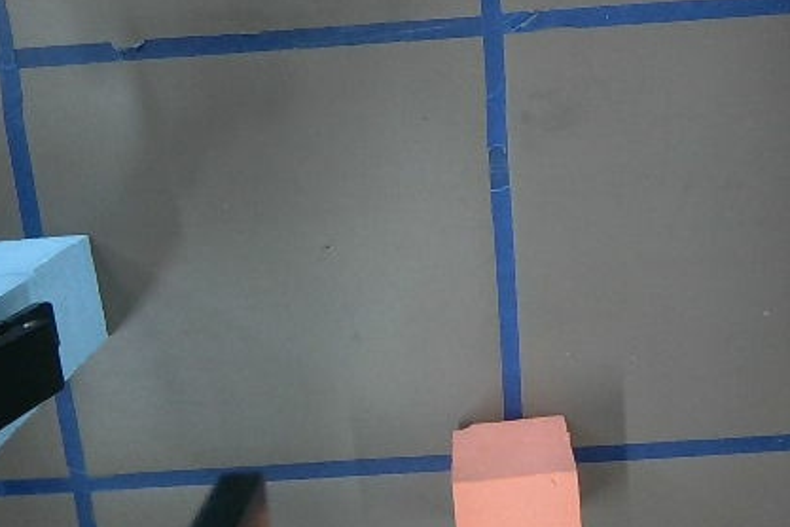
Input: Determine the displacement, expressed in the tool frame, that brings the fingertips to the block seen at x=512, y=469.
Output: right by 1.1 centimetres / down by 11.8 centimetres / forward by 26.1 centimetres
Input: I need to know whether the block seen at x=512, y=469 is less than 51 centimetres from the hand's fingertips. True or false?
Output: true
